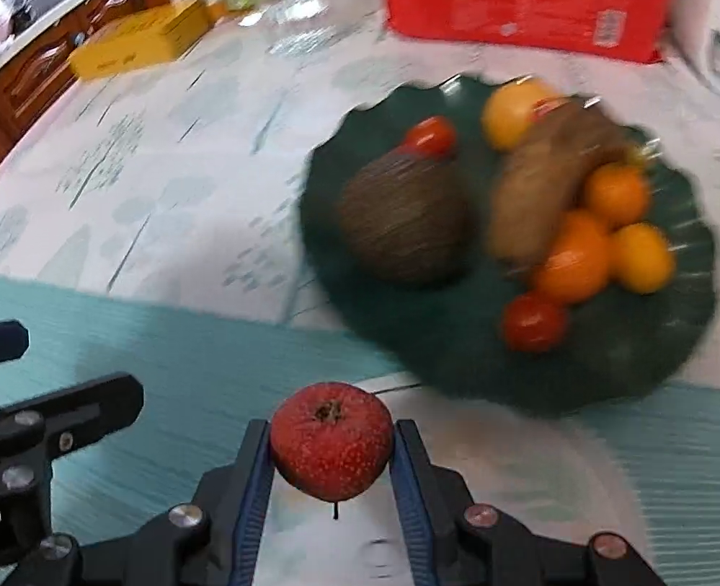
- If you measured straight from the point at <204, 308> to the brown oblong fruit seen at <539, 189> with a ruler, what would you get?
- I'd say 181 mm.
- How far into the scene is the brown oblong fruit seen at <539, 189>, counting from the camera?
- I'd estimate 164 mm.
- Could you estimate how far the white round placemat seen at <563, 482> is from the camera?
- About 163 mm.
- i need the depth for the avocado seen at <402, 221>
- Roughly 178 mm from the viewpoint.
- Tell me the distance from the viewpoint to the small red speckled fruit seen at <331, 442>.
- Its depth is about 101 mm.
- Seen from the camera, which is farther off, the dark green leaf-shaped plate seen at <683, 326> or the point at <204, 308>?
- Looks like the point at <204, 308>.
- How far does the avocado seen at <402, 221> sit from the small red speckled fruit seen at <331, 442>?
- Looks like 104 mm.
